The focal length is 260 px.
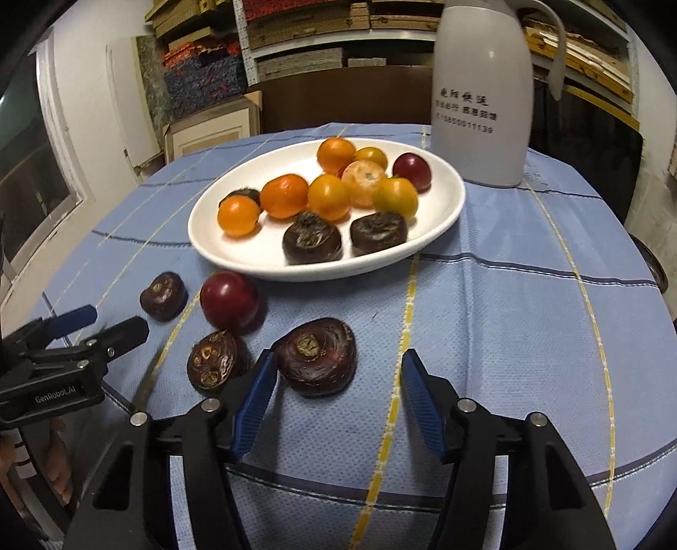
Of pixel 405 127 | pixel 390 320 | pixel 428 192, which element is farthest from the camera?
pixel 405 127

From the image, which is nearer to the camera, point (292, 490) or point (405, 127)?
point (292, 490)

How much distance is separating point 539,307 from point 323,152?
0.841 ft

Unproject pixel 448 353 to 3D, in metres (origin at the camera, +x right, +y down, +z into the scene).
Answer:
(0.062, 0.037, 0.136)

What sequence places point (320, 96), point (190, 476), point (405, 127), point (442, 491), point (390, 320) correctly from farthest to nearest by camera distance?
point (320, 96), point (405, 127), point (390, 320), point (442, 491), point (190, 476)

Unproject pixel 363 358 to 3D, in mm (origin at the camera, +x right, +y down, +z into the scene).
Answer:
(13, 39, 140)

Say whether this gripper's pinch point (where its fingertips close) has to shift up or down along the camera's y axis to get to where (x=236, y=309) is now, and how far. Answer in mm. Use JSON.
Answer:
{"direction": "up", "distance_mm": 24}

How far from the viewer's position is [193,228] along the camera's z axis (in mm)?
193

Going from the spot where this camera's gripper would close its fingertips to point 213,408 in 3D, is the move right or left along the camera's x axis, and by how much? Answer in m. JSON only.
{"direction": "left", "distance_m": 0.041}

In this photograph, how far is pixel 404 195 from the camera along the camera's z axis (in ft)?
0.601

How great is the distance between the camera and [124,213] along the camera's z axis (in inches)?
14.20

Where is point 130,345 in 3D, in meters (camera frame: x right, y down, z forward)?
(-0.127, 0.034, 0.118)

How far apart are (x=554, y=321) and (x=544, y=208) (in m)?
0.177

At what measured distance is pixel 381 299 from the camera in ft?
0.548

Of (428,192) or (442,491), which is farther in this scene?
(428,192)

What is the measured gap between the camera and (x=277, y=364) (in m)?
0.124

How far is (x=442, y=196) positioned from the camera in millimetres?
216

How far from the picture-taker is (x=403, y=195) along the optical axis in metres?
0.183

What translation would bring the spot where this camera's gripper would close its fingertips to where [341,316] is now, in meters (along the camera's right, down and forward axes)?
(0.000, -0.019, 0.032)

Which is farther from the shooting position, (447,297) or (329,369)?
(447,297)

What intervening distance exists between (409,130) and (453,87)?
220mm

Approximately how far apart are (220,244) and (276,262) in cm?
6.0

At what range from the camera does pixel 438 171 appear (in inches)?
9.13

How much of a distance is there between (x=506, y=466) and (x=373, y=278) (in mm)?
146

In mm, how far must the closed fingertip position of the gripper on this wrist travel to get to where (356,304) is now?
47

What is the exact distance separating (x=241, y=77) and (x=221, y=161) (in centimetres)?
94.5

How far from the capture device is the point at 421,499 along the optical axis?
85 millimetres
